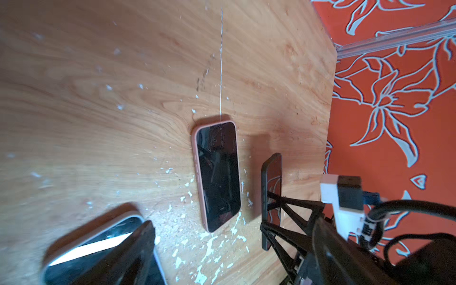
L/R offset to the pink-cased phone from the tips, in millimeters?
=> Left: 19 mm
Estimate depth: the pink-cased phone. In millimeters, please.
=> 231 mm
